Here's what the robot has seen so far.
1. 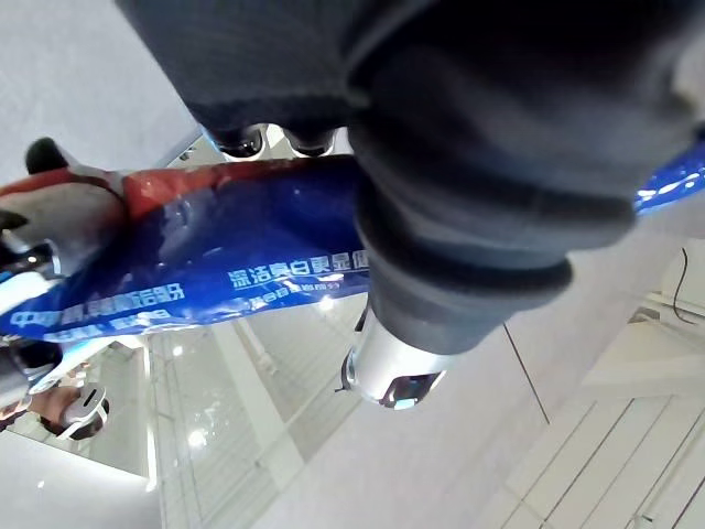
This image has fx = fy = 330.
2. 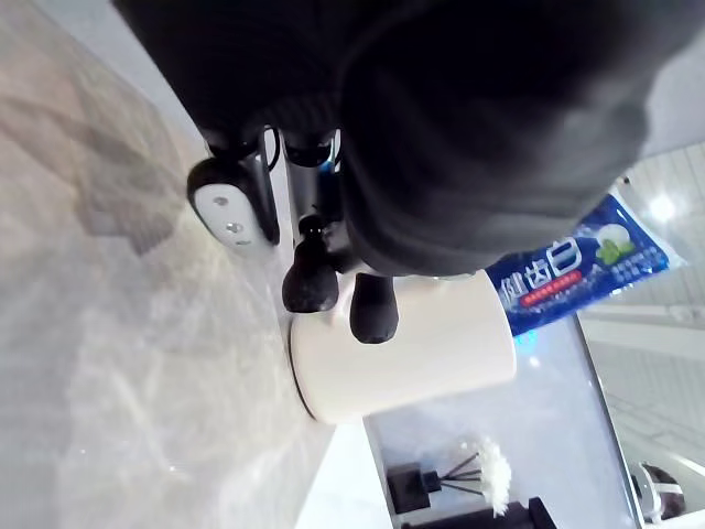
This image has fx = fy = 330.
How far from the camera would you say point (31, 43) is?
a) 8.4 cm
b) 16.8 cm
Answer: a
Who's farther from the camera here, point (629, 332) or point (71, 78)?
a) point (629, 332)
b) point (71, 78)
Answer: a
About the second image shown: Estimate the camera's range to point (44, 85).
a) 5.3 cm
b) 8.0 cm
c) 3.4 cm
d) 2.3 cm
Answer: b
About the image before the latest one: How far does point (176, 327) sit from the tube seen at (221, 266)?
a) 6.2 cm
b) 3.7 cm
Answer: b
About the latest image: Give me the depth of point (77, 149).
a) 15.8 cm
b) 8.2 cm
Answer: b
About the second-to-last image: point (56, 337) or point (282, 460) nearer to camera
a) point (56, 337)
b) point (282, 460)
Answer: a
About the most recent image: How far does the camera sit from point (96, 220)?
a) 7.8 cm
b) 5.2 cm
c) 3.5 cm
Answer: a
